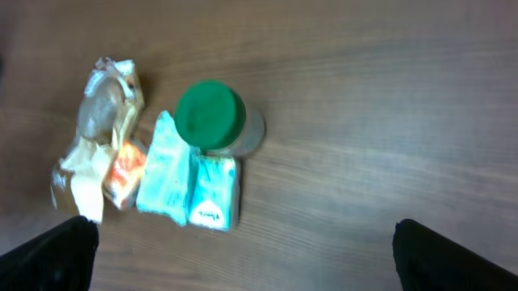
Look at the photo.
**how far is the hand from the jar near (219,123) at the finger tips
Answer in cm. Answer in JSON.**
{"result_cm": 18.3}

